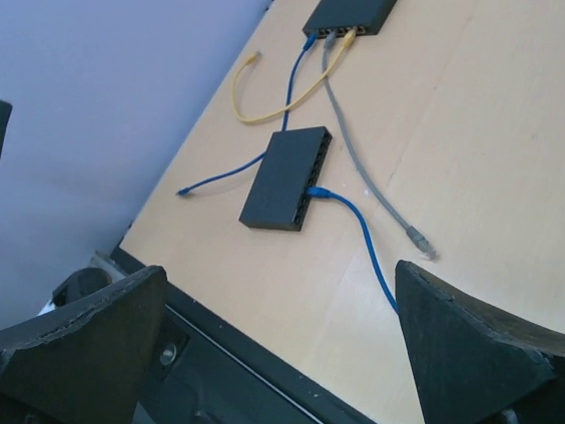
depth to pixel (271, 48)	82 cm
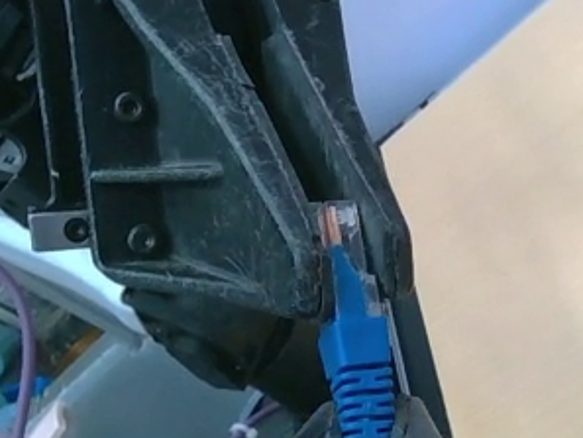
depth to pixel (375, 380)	12 cm
